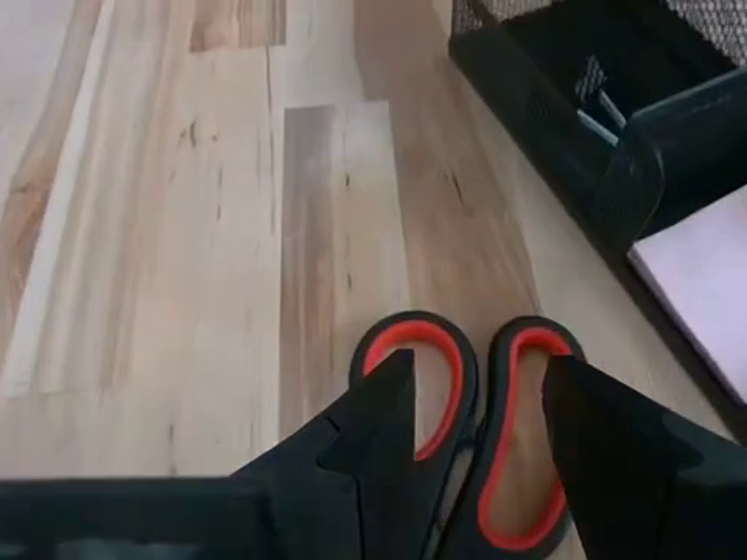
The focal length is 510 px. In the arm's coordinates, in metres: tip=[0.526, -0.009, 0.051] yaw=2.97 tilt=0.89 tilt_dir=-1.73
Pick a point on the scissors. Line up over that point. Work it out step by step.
Scissors: at (466, 408)
Going straight down, the gripper lands at: (478, 417)
Gap right in the image ~ -0.003 m
Gap up in the image ~ 0.002 m
Image right, in the arm's axes = (cos(yaw), sin(yaw)) = (cos(2.97), sin(2.97)) = (-0.985, 0.171)
Image up, in the arm's axes = (-sin(yaw), cos(yaw)) = (-0.171, -0.985)
Move = gap right * image right + gap up * image up = -0.003 * (-0.985, 0.171) + 0.002 * (-0.171, -0.985) = (0.003, -0.002) m
New position = tip + move = (0.526, -0.009) + (0.003, -0.002) = (0.529, -0.011) m
Distance to move = sqrt(0.003**2 + (-0.002)**2) = 0.004 m
Lined up before the move (within 0.02 m)? 0.004 < 0.02, so yes
